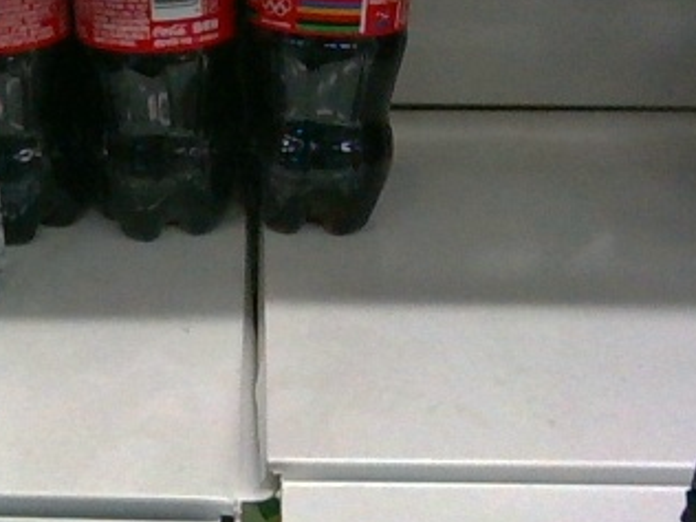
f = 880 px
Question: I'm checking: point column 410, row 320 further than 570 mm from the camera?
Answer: no

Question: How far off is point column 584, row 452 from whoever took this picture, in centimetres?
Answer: Looks like 31.9 cm.

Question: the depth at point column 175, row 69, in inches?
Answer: Its depth is about 15.9 in.

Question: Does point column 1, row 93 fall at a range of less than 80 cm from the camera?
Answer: yes

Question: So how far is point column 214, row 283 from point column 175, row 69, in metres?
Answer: Best guess: 0.103 m.

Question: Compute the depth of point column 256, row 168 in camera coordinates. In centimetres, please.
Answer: 45.1 cm or so.

